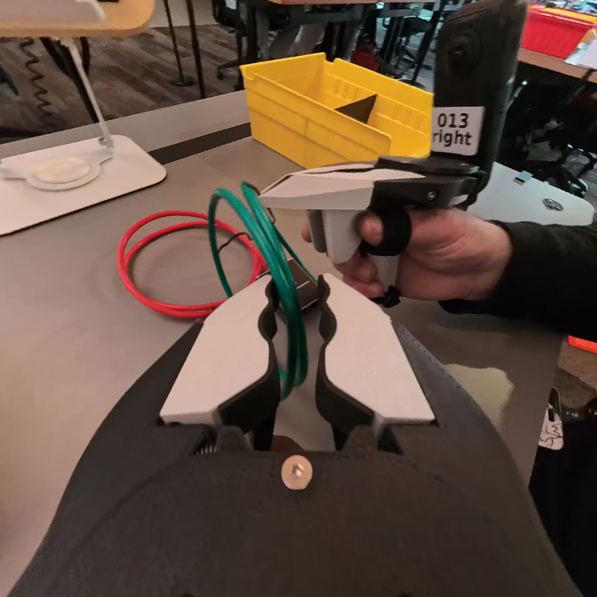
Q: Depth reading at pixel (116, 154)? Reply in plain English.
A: 0.391 m from the camera.
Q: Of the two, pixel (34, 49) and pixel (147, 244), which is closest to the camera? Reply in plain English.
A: Pixel (147, 244) is nearer.
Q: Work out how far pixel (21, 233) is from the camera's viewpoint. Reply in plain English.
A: Approximately 0.289 m.
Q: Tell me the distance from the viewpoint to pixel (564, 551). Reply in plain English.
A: Somewhere near 0.184 m.
